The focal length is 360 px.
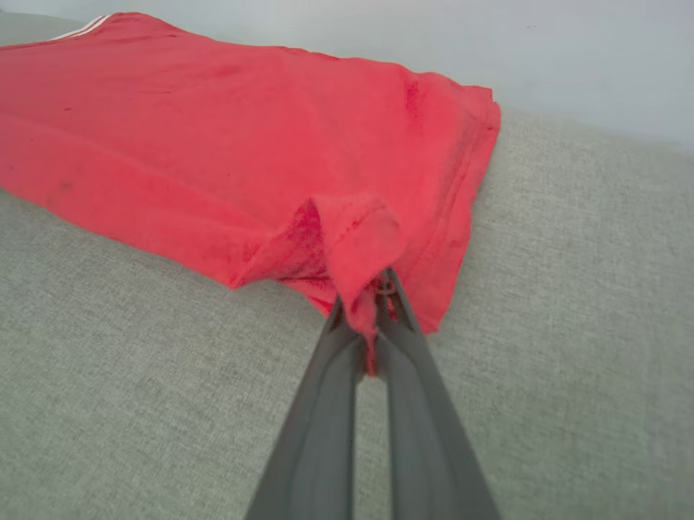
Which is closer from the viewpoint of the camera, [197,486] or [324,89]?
[197,486]

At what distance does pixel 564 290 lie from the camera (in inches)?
6.63

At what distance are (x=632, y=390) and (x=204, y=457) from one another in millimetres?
179

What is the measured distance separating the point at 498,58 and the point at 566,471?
41.5 cm

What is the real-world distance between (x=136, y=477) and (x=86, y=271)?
106 mm

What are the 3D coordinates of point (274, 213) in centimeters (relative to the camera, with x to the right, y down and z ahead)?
(-3.8, -2.5, 19.0)

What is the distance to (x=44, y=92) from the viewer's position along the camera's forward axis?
0.896ft

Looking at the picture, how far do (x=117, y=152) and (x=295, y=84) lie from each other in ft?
0.425

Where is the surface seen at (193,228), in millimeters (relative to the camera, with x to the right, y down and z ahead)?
(-80, -17, 190)

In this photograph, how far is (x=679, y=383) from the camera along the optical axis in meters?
0.143

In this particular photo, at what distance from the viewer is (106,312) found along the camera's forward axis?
0.174 meters

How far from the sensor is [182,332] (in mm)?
166

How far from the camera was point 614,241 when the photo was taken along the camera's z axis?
0.184 metres

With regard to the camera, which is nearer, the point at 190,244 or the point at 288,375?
the point at 288,375

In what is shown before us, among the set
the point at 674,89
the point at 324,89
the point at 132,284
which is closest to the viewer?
the point at 132,284

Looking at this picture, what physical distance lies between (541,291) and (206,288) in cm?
16.4

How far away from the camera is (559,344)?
15.5 cm

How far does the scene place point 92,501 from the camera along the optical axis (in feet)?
0.442

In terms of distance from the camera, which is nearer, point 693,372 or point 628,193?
point 693,372

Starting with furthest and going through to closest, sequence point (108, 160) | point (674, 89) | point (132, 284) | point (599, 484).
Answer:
point (674, 89) → point (108, 160) → point (132, 284) → point (599, 484)

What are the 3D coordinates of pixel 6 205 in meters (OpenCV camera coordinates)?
(-0.204, -0.033, 0.215)

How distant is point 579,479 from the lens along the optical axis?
0.419 feet

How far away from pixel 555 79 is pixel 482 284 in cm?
34.4
